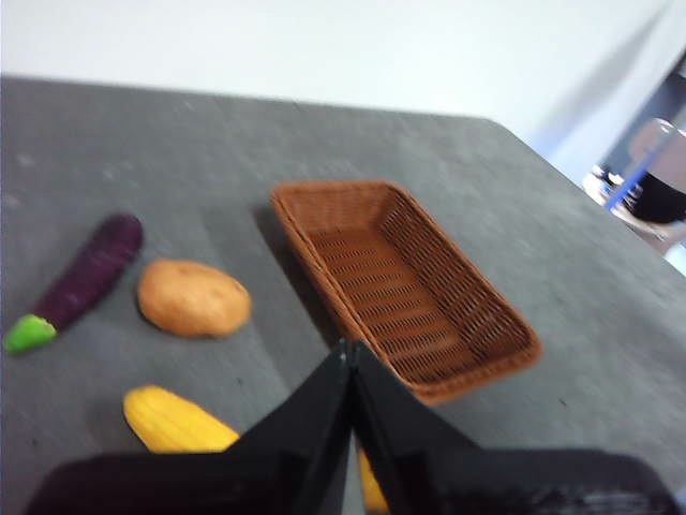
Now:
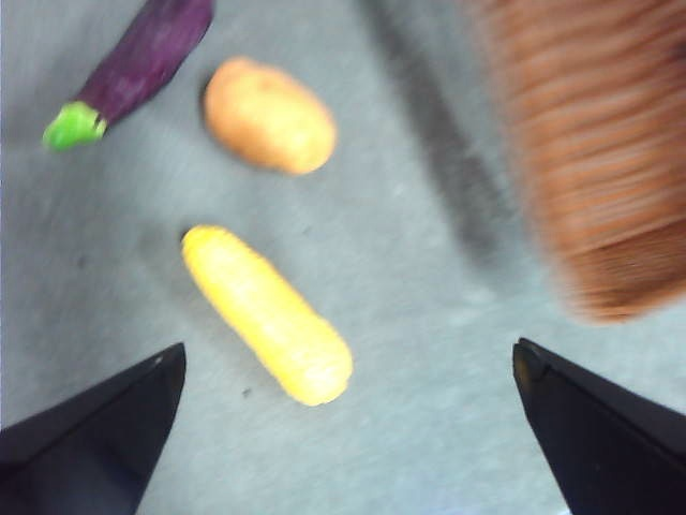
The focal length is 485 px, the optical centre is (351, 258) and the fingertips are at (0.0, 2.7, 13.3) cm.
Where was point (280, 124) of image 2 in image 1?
[199, 297]
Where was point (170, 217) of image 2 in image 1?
[114, 391]
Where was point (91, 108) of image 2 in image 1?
[43, 316]
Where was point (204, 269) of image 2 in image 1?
[142, 420]
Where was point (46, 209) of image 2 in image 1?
[4, 405]
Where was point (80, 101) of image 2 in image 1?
[34, 314]
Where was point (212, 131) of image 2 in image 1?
[146, 316]
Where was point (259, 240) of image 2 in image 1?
[197, 396]
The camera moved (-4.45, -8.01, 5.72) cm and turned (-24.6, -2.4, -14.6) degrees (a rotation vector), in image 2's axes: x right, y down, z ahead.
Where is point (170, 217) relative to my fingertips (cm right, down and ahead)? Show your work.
Same point in image 1: (114, 391)
Lens distortion: small
With the camera's turn undone = (114, 391) rotated by (24.6, 2.4, 14.6) degrees = (139, 120)
Disparity in y = 120 - 217 = -97 px
Pixels from centre = 120 - 258 = -138 px
Depth = (focal length * move down - pixels from centre * move ahead) / disparity = (485 * (-8.01) - (-138) * 5.72) / (-97) = (-3884.85 - (-789.36)) / (-97) = -3095.49 / (-97) = 31.9 cm
Right of the camera = (x - centre x) * depth / focal length = (170 - 351) * 31.9 / 485 = -11.9 cm
Down from the camera = (y - centre y) * depth / focal length = (217 - 258) * 31.9 / 485 = -2.7 cm
Offset = (right, down, depth) - fingertips = (-11.9, -2.7, 31.9) - (0.0, 2.7, 13.3) = (-11.9, -5.4, 18.6) cm
Between the fingers? no
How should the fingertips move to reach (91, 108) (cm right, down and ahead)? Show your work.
Same point in image 1: (43, 316)
Lens distortion: small
With the camera's turn undone = (43, 316) rotated by (24.6, 2.4, 14.6) degrees = (71, 22)
Disparity in y = 22 - 108 = -86 px
Pixels from centre = 22 - 258 = -236 px
Depth = (focal length * move down - pixels from centre * move ahead) / disparity = (485 * (-8.01) - (-236) * 5.72) / (-86) = (-3884.85 - (-1349.92)) / (-86) = -2534.93 / (-86) = 29.5 cm
Right of the camera ≈ -15.7 cm
Down from the camera ≈ -9.0 cm
Offset = (right, down, depth) - fingertips = (-15.7, -9.0, 29.5) - (0.0, 2.7, 13.3) = (-15.7, -11.7, 16.2) cm
Between the fingers? no
